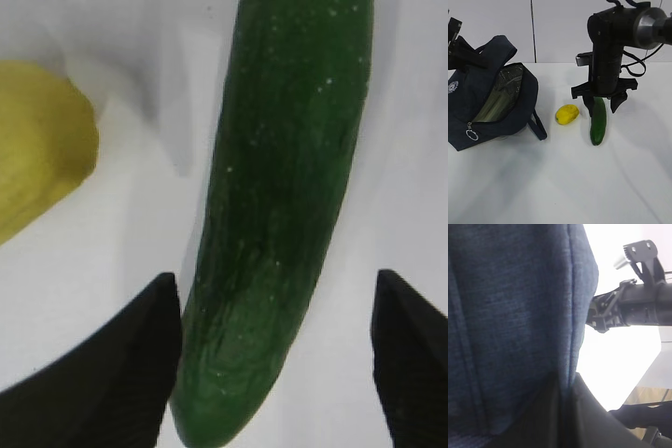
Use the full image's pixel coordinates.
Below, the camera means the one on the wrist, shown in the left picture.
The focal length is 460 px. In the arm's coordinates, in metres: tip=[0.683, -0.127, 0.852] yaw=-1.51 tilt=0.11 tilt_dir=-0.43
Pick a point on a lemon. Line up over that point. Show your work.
Lemon: at (24, 150)
Going straight down, the gripper lands at: (269, 275)
Gap right in the image ≈ -0.065 m
Gap up in the image ≈ 0.038 m
Image right, in the arm's axes = (cos(yaw), sin(yaw)) = (cos(-1.51), sin(-1.51)) = (0.061, -0.998)
Image up, in the arm's axes = (-sin(yaw), cos(yaw)) = (0.998, 0.061)
Move = gap right * image right + gap up * image up = -0.065 * (0.061, -0.998) + 0.038 * (0.998, 0.061) = (0.034, 0.067) m
New position = tip + move = (0.683, -0.127) + (0.034, 0.067) = (0.717, -0.060) m
Distance to move = sqrt(0.034^2 + 0.067^2) = 0.075 m
Lined up before moving (within 0.02 m)? 0.075 >= 0.02, so no
